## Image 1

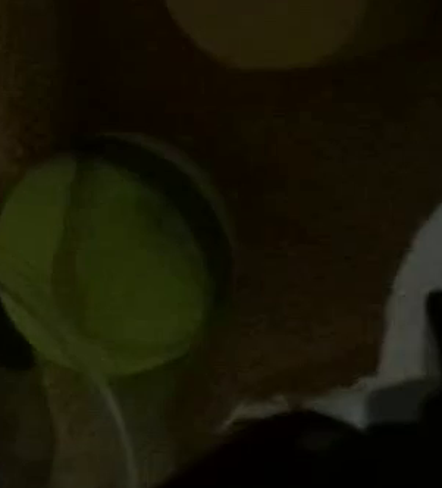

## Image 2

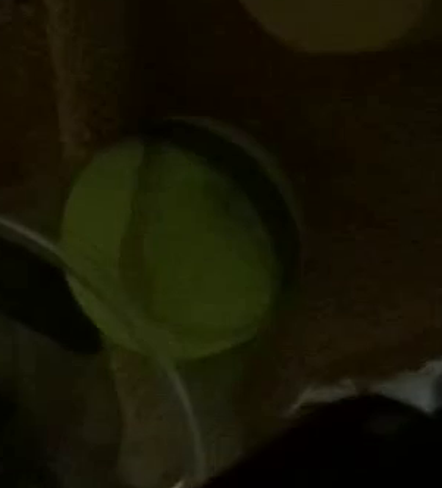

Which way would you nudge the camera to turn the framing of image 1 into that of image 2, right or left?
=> left
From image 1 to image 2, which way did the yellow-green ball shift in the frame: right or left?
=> right
